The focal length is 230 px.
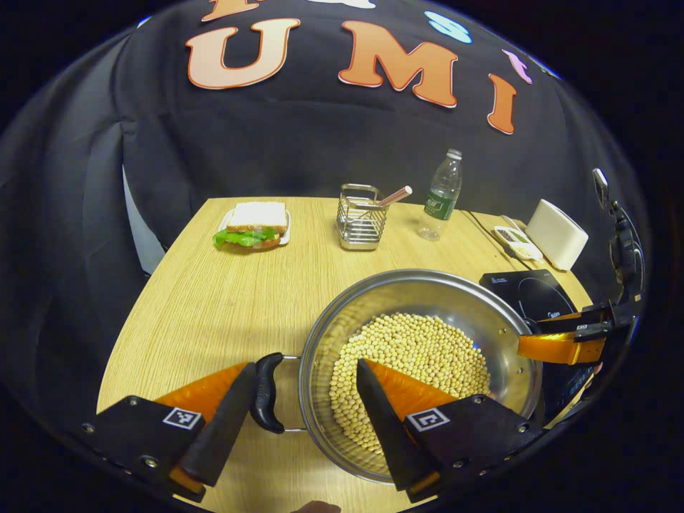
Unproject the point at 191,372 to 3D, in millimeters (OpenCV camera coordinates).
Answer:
(-159, 148, 179)

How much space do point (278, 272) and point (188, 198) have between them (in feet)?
1.863

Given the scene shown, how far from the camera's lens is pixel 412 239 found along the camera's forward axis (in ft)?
1.650

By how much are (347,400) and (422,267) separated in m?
0.303

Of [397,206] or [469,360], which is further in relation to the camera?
[397,206]

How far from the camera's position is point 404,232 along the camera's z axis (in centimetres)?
52.7

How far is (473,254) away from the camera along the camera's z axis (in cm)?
48.8

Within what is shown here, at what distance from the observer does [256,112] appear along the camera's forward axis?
0.477 m

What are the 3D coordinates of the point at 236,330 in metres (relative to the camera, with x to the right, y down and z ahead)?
(-0.127, 0.104, 0.246)

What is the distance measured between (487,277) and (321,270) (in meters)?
0.295

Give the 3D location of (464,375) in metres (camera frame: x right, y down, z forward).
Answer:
(0.167, 0.170, 0.227)

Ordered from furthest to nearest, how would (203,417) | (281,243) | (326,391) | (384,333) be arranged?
(281,243)
(384,333)
(326,391)
(203,417)

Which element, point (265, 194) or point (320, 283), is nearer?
point (320, 283)

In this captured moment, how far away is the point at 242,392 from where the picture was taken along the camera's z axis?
98mm

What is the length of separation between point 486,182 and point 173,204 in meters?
1.103

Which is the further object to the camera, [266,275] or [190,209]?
[190,209]

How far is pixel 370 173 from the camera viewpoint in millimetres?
681

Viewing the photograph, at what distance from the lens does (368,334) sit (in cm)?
27.1

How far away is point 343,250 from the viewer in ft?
1.409

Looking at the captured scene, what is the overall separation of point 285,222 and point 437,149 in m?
0.570

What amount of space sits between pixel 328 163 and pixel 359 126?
165mm

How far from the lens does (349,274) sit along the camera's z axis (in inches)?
14.69

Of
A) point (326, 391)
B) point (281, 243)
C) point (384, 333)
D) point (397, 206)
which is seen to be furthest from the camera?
point (397, 206)
